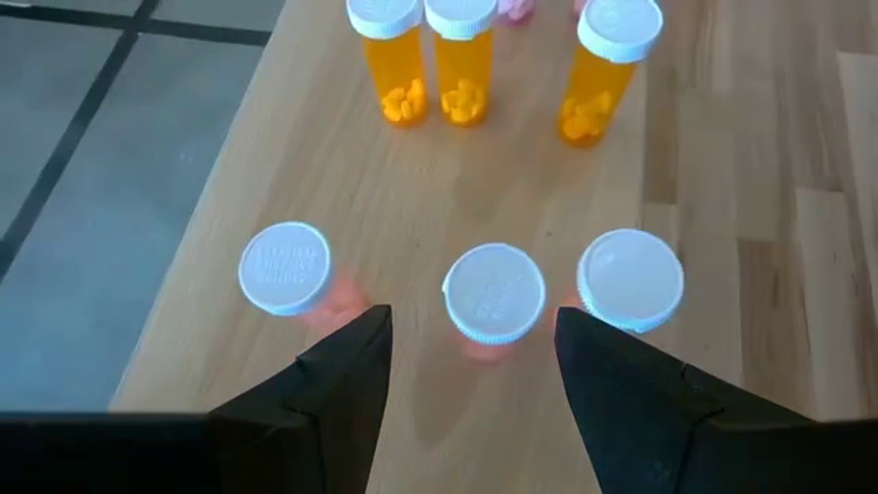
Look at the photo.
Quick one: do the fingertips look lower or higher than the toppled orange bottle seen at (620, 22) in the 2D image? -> Lower.
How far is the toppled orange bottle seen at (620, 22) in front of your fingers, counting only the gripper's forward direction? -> ~6.6 cm.
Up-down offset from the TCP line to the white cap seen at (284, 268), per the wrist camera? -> Up: 1.0 cm.
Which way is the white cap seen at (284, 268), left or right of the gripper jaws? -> Left.
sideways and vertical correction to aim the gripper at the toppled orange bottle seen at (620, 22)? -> Right: 4.9 cm and up: 7.6 cm.
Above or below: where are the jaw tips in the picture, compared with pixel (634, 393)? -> Above.
